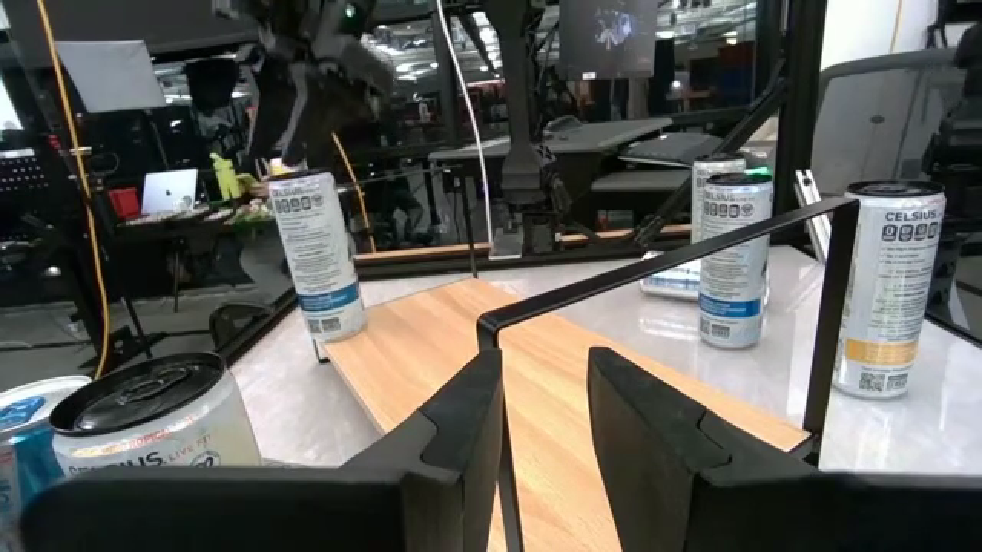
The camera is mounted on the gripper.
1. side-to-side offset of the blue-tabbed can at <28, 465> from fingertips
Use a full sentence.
With respect to the gripper tips, the lateral displacement of the blue-tabbed can at <28, 465> is 20.4 cm to the left.
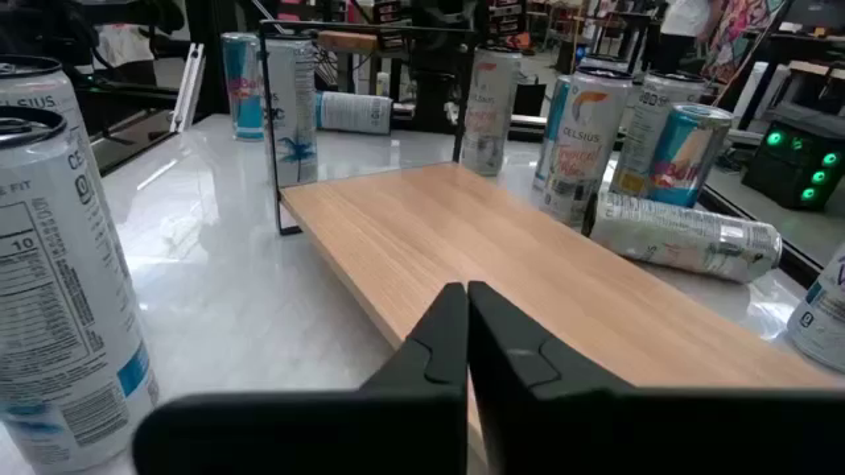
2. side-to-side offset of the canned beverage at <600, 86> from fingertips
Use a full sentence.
With respect to the gripper tips, the lateral displacement of the canned beverage at <600, 86> is 15.5 cm to the right.
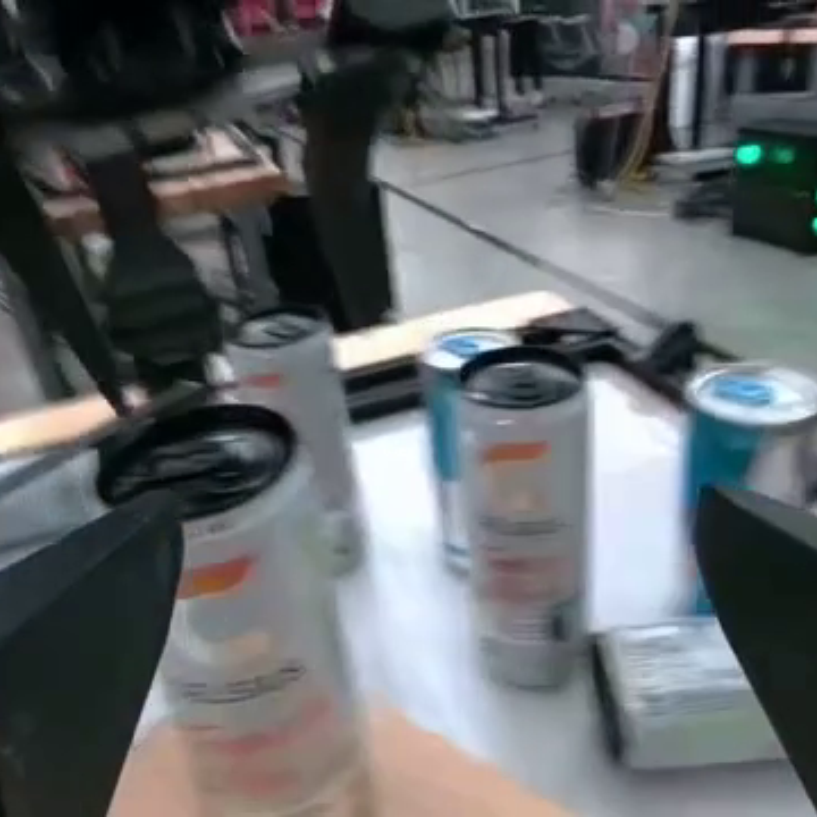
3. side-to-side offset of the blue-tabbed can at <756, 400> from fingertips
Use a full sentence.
With respect to the gripper tips, the lateral displacement of the blue-tabbed can at <756, 400> is 15.0 cm to the right.
